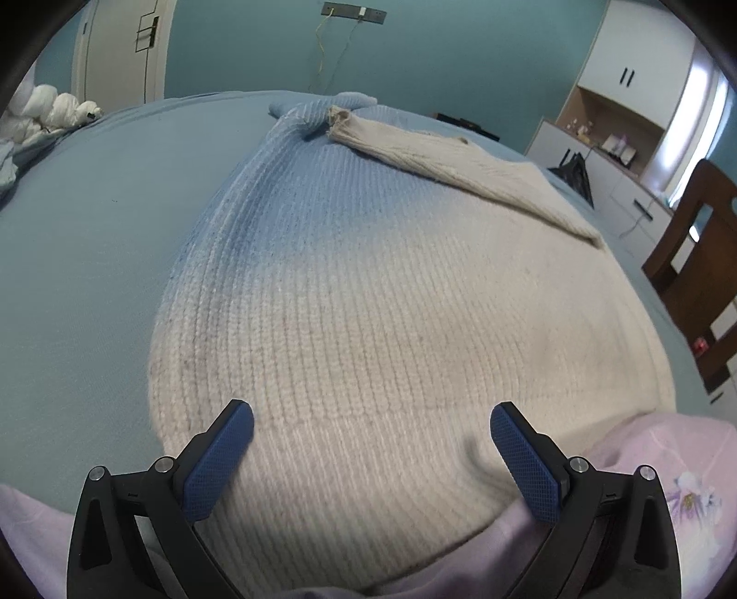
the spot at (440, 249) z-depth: 216 millimeters
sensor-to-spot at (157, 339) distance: 106 millimeters
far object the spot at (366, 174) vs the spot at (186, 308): The spot at (366, 174)
